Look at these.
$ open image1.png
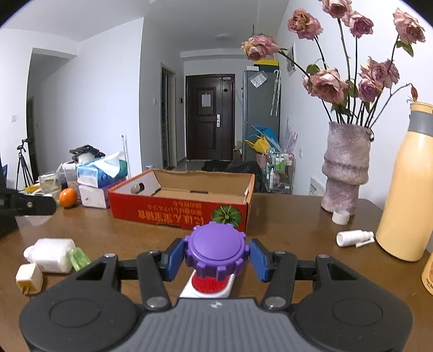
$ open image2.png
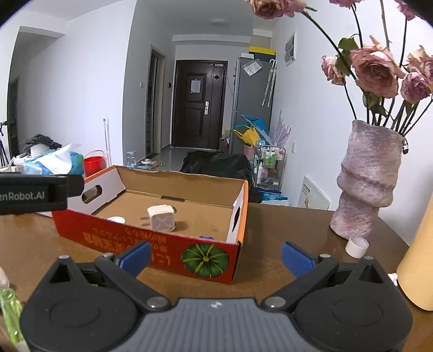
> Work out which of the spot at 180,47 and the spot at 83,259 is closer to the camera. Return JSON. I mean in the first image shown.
{"answer": "spot at 83,259"}
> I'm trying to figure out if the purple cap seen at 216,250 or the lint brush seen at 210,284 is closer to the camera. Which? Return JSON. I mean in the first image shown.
{"answer": "purple cap"}
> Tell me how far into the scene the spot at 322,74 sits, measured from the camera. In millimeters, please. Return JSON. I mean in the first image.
{"answer_mm": 284}
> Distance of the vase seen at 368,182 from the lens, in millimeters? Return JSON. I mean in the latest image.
{"answer_mm": 291}
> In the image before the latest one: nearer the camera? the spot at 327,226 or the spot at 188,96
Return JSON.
{"answer": "spot at 327,226"}
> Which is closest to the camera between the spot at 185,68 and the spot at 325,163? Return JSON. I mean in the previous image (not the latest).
{"answer": "spot at 325,163"}
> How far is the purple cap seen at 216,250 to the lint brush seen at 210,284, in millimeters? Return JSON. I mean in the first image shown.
{"answer_mm": 124}
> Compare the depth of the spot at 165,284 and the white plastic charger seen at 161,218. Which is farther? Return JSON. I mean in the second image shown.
{"answer": "white plastic charger seen at 161,218"}
